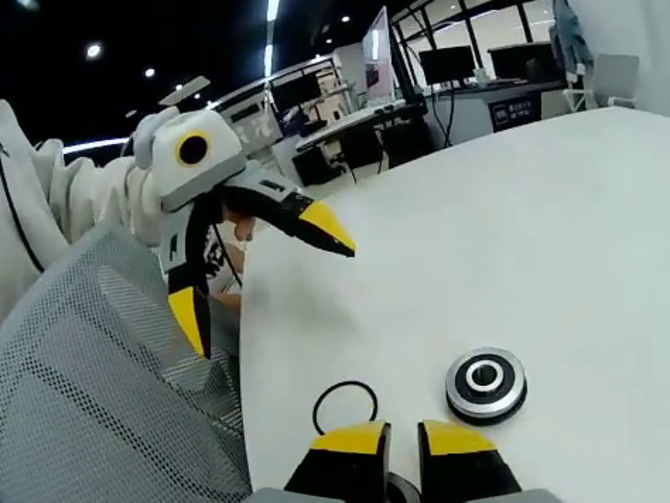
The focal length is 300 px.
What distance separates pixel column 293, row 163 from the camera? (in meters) 3.799 meters.
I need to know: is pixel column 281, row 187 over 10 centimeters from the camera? Yes.
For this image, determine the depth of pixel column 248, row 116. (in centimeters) 442.9 centimeters.
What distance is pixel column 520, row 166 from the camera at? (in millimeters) 375 millimeters.
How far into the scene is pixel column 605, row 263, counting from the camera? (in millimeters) 163 millimeters.
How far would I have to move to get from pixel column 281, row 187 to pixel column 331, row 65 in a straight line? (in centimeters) 522.2 centimeters.
